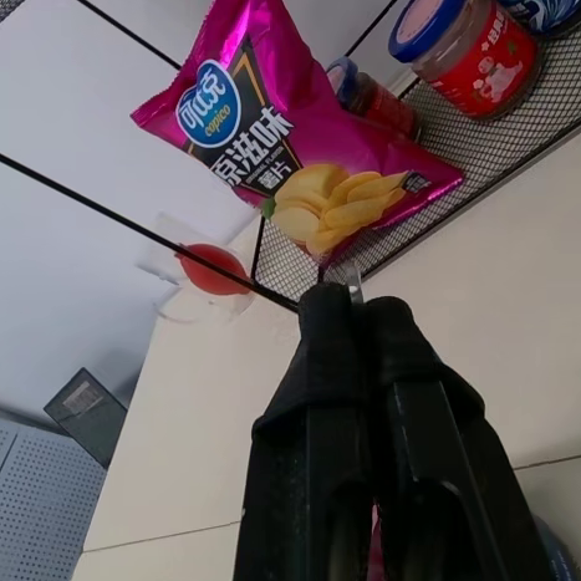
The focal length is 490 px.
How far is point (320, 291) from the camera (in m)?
0.096
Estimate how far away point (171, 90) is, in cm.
34.0
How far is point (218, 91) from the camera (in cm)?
31.2
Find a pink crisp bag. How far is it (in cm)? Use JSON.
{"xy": [250, 106], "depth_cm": 30.7}
